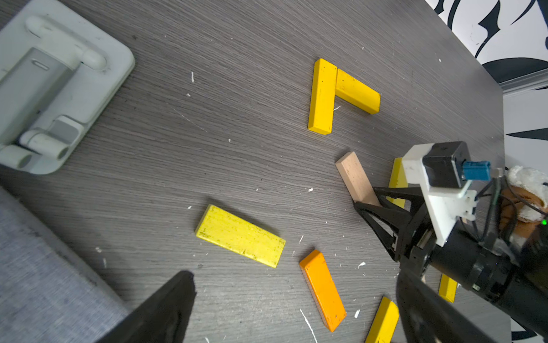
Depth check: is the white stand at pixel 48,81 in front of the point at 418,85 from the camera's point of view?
yes
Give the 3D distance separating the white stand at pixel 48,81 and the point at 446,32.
71.0 cm
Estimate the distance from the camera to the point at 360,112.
31.4 cm
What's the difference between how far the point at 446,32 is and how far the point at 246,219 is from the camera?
24.7 cm
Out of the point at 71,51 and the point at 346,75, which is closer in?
the point at 71,51
